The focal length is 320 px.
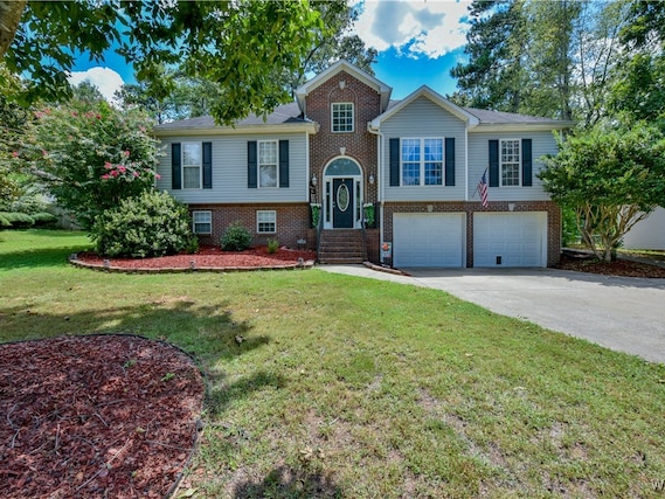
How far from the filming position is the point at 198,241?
12958mm

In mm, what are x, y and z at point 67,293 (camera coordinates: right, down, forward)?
(-5441, 911, 6595)

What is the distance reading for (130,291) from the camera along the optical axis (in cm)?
685

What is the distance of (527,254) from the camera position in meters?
13.3

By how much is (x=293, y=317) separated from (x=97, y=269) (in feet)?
23.6

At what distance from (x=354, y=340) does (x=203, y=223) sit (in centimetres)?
1145

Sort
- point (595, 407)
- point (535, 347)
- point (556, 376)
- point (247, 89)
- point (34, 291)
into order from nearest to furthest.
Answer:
1. point (595, 407)
2. point (556, 376)
3. point (535, 347)
4. point (247, 89)
5. point (34, 291)

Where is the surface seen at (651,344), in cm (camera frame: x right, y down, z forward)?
(428, 127, 433)

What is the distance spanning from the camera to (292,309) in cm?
563

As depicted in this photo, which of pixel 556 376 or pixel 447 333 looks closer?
pixel 556 376

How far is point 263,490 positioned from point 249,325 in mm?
2932

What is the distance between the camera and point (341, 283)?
7727mm

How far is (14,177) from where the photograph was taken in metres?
13.7

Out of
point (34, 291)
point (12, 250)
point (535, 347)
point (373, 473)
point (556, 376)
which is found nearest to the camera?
point (373, 473)

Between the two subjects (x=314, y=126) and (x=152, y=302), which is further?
(x=314, y=126)

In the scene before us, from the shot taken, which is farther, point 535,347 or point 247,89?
point 247,89

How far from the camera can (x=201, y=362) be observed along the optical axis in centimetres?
364

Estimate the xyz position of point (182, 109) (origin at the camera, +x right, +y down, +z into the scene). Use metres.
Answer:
(-14.43, -13.52, 31.03)

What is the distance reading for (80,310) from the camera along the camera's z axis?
550 centimetres

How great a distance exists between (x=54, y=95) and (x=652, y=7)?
2272cm

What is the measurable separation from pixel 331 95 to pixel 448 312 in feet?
37.4

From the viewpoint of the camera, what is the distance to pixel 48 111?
38.5ft

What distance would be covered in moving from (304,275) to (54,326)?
5.21m
